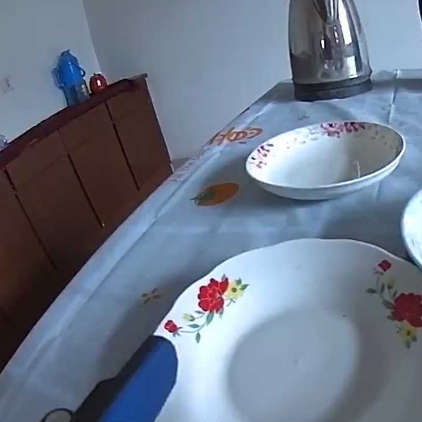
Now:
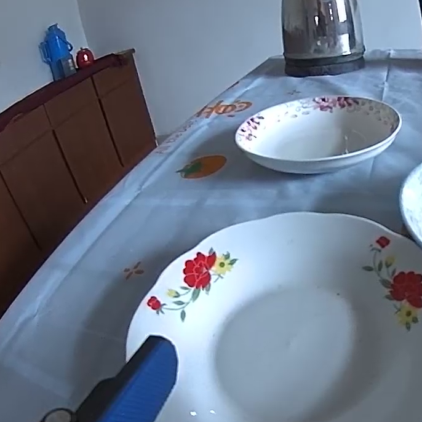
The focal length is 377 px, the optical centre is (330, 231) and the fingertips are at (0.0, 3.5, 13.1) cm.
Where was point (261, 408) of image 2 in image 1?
[269, 421]
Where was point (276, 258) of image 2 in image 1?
[285, 283]
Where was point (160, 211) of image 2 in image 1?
[176, 238]
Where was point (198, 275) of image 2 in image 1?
[211, 300]
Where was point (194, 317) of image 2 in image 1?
[208, 339]
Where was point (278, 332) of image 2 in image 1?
[287, 352]
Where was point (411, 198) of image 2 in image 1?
[413, 222]
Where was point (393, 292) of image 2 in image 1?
[394, 313]
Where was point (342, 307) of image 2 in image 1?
[348, 328]
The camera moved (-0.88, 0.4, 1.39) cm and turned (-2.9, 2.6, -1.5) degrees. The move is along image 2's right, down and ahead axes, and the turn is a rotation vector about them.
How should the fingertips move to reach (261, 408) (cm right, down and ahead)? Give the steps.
Same point in image 1: (269, 421)
Lens distortion: significant, but it mostly cancels in the depth
Corrected for the turn = (269, 421) rotated by (2.9, -2.6, 1.5) degrees = (248, 397)
Parallax in x = 248 - 261 = -13 px
Pixels from centre = 248 - 330 = -82 px
Depth = (focal length · move right - pixels from centre · move ahead) / parallax = (377 · (-0.88) - (-82) · 1.39) / (-13) = (-331.76 - (-113.98)) / (-13) = -217.78 / (-13) = 16.8 cm
Right of the camera ≈ -3.4 cm
Down from the camera ≈ 8.7 cm
Offset = (right, down, depth) - fingertips = (-3.4, 8.7, 16.8) - (0.0, 3.5, 13.1) = (-3.4, 5.2, 3.7) cm
If I closed now, would that point be between the fingertips? no
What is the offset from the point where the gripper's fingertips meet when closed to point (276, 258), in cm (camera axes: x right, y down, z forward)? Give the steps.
Same point in image 1: (285, 283)
Lens distortion: small
Corrected for the turn = (285, 283) rotated by (2.9, -2.6, 1.5) degrees = (267, 263)
Parallax in x = 267 - 276 = -9 px, too small to triangulate
Depth ≈ 24.5 cm
Right of the camera = (x - centre x) · depth / focal length = (276 - 330) · 24.5 / 377 = -3.5 cm
Down from the camera = (y - centre y) · depth / focal length = (258 - 231) · 24.5 / 377 = 1.8 cm
Offset = (right, down, depth) - fingertips = (-3.5, 1.8, 24.5) - (0.0, 3.5, 13.1) = (-3.5, -1.7, 11.4) cm
If I closed now, would that point be between the fingertips? no
